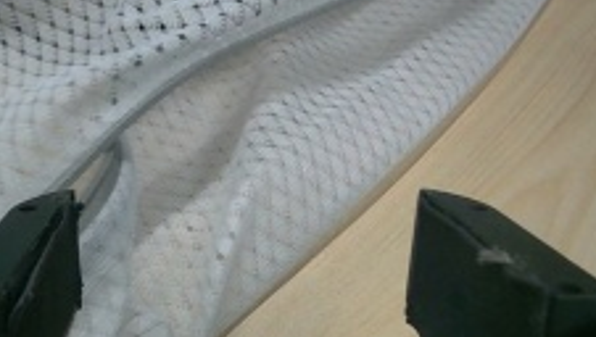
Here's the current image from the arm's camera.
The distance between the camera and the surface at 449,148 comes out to 21 cm.
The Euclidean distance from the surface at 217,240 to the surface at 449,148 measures 9 cm.
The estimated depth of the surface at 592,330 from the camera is 7 cm.
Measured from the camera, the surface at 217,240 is 17 cm away.
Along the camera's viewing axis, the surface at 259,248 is 17 cm out.
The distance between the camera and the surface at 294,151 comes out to 19 cm.
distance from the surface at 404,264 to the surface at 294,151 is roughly 5 cm
